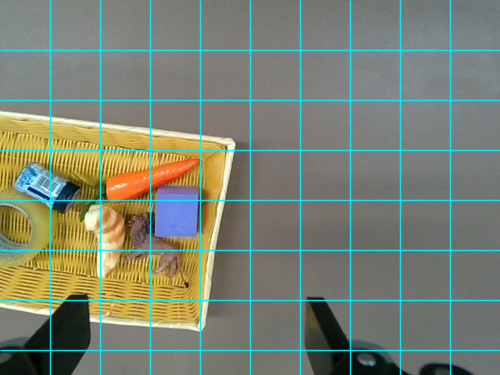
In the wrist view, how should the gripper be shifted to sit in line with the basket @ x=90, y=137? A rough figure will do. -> 18 cm to the left, 6 cm up
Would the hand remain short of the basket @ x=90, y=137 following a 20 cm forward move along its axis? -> Yes
